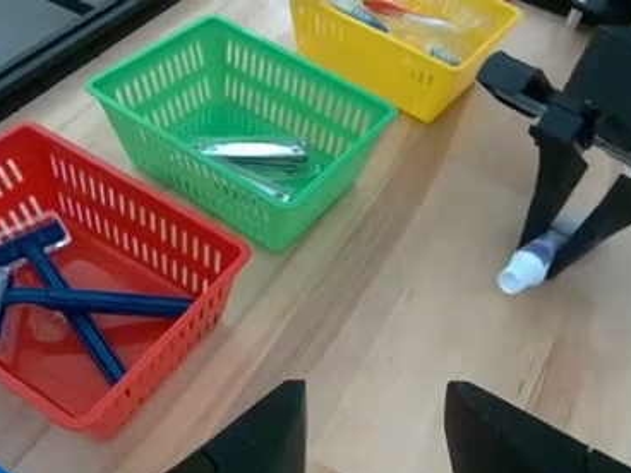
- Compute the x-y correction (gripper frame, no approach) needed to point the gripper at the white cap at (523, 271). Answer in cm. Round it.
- 10 cm right, then 3 cm down
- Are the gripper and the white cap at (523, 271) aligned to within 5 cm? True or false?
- false
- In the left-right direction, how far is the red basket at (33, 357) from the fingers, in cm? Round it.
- 16 cm left
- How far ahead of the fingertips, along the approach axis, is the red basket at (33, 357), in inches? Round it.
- roughly 6 in
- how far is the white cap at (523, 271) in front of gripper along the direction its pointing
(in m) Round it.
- roughly 0.21 m
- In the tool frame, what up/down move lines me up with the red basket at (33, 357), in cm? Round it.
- 6 cm down
